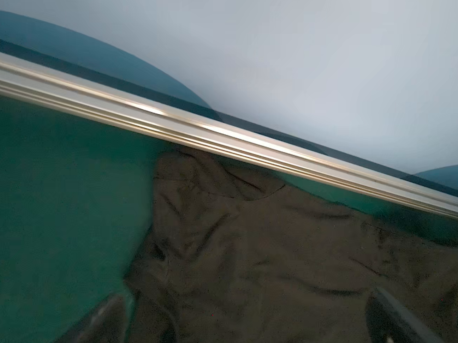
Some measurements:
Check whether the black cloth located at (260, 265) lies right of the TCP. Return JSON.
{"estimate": true}
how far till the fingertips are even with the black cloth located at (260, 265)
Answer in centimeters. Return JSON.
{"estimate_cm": 18.2}
